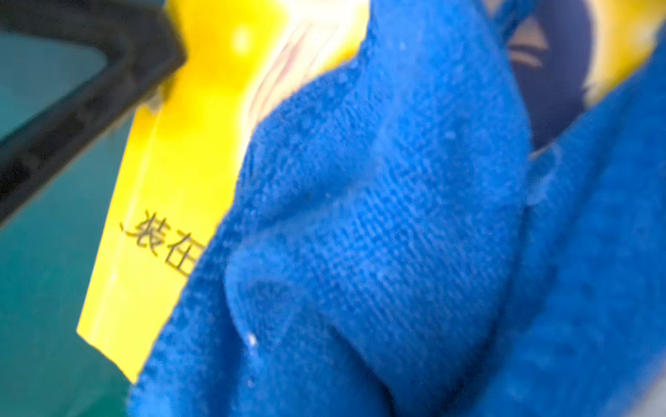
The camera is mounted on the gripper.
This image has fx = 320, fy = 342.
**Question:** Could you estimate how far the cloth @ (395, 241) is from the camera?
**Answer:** The depth is 6.2 centimetres.

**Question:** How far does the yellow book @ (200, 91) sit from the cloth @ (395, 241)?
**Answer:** Best guess: 8.2 centimetres.

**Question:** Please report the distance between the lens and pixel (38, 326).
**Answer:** The depth is 17.0 centimetres.

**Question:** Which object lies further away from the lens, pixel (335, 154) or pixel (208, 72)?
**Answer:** I'd go with pixel (208, 72).

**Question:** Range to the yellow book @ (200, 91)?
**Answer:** The depth is 11.0 centimetres.

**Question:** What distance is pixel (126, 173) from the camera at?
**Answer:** That's 12.5 centimetres.

